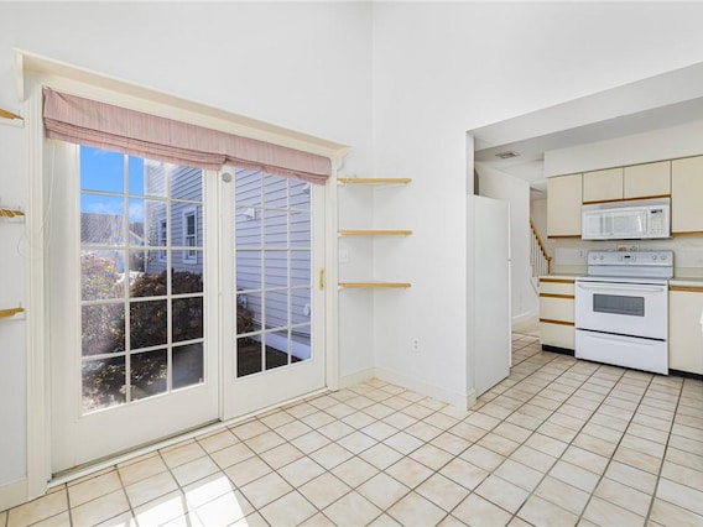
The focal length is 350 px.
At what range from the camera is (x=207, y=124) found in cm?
245

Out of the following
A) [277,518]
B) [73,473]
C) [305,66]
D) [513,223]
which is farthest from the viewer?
[513,223]

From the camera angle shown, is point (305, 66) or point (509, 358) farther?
point (509, 358)

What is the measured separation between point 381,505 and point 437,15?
356 cm

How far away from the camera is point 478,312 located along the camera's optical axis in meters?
2.98

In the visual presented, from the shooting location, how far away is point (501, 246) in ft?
10.8

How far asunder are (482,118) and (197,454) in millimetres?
3078

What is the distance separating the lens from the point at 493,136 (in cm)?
291

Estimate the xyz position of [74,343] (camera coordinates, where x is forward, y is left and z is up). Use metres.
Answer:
(2.07, 1.57, -0.45)

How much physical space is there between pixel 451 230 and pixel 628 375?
2.51 m

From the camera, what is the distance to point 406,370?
10.6ft

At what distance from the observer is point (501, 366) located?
3.37 metres

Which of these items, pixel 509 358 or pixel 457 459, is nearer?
pixel 457 459

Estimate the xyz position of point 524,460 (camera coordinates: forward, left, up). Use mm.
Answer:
(2071, -1044, -1189)

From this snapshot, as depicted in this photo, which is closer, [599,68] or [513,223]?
[599,68]

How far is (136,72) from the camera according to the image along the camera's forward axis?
86.3 inches

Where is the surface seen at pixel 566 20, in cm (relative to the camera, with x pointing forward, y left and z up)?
(227, -143, 161)

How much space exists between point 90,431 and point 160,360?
50cm

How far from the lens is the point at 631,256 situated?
4.03m

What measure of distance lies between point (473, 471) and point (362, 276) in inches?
74.2

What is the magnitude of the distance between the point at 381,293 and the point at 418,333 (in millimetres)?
551

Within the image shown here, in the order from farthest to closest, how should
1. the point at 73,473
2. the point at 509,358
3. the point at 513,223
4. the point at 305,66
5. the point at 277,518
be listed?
the point at 513,223, the point at 509,358, the point at 305,66, the point at 73,473, the point at 277,518

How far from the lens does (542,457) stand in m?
2.10
